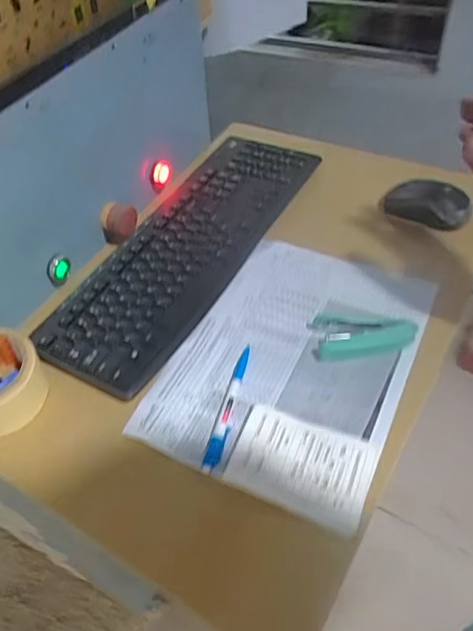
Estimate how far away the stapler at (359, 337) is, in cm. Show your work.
Edge pixels: (312, 323), (416, 323)
Physical span parallel to the image plane ≈ 10.2 cm
Apparent span = 416 − 312 = 104 px
Focal length ≈ 540 px
Depth = focal length × physical span ÷ apparent span = 540 × 10.2 ÷ 104 = 53.0 cm
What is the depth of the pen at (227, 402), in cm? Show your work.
Edge pixels: (245, 347), (208, 473)
Physical span parallel to the image plane ≈ 12.1 cm
Apparent span = √((245 − 208)² + (473 − 347)²) = 131 px
Depth = focal length × physical span ÷ apparent span = 540 × 12.1 ÷ 131 = 49.9 cm
